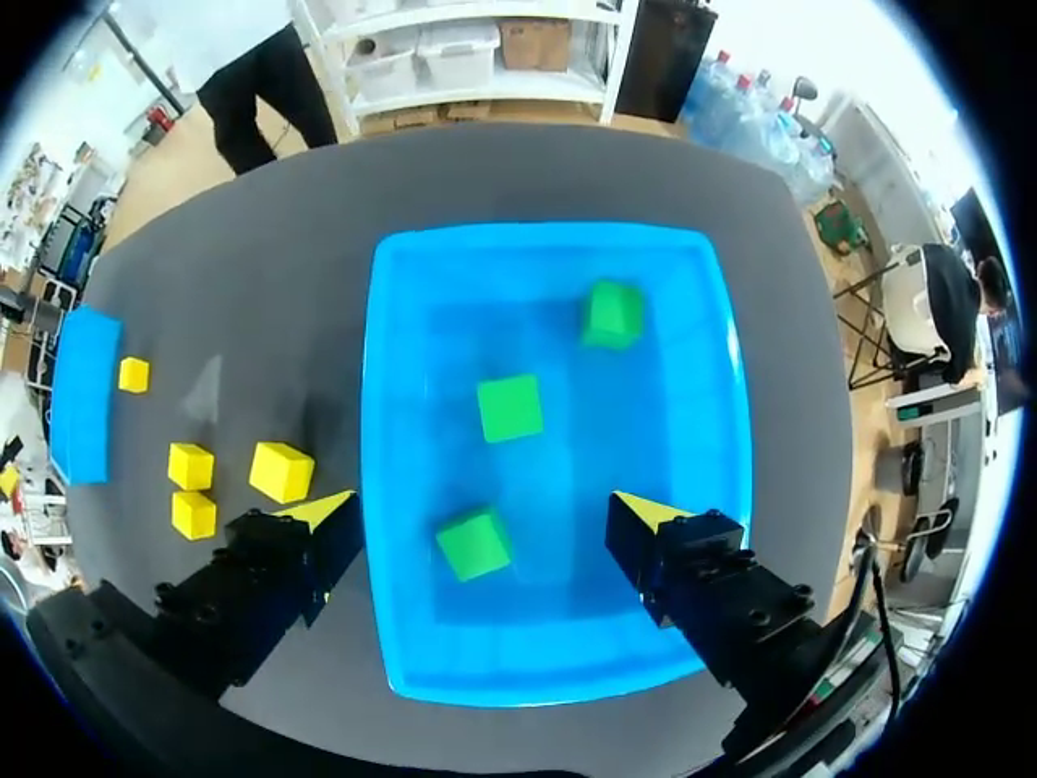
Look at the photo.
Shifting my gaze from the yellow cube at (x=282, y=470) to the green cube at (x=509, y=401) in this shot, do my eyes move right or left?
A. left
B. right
B
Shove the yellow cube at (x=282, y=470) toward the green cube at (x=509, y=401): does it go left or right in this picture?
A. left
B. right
B
